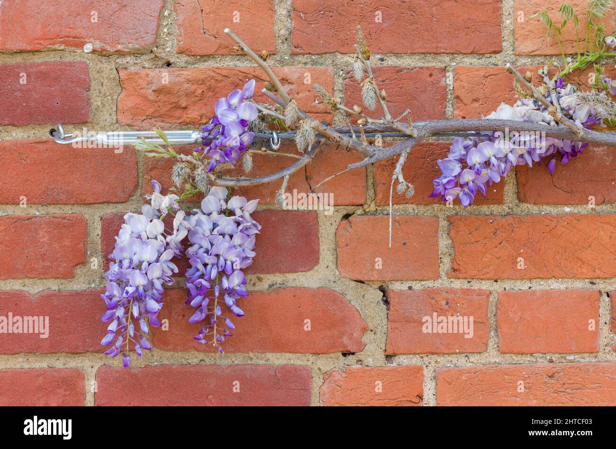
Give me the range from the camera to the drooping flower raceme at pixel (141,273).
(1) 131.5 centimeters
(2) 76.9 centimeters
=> 2
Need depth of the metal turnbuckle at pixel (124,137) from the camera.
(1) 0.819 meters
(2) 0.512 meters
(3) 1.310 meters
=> 1
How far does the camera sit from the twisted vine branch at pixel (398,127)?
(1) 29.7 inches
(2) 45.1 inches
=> 1
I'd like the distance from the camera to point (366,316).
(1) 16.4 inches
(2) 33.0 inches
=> 2
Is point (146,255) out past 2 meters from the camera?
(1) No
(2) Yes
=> 1
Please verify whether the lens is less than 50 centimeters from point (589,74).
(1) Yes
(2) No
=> 2
